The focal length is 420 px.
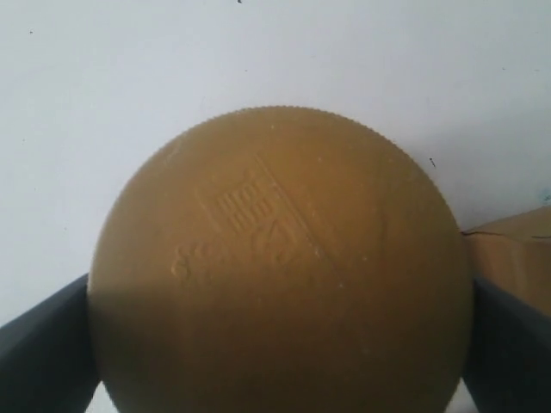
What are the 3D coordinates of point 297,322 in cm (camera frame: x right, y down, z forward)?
(0.4, 2.6, 8.1)

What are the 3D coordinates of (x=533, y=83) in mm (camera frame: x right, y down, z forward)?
(162, -65, 268)

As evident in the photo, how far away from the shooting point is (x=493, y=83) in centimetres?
27.1

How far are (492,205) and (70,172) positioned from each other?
0.26 meters

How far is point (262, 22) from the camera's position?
11.22 inches

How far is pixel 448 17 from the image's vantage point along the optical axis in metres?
0.28

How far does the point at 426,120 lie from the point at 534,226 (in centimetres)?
9.6

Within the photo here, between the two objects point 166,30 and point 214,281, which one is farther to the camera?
point 166,30

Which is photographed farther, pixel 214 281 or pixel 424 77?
pixel 424 77

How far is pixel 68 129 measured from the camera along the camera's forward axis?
278 millimetres

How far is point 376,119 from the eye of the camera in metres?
0.27

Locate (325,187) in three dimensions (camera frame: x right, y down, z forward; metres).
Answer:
(0.010, 0.000, 0.086)

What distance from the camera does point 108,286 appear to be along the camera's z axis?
0.09 meters

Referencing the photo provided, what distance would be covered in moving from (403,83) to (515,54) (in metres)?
0.07

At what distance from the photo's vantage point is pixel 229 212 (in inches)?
3.35

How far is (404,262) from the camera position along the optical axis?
0.281ft

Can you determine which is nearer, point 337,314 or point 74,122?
point 337,314

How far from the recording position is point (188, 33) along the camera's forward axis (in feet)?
0.94

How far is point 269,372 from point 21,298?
0.24m

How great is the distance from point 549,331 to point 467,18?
9.87 inches

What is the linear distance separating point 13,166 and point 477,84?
30.1 centimetres
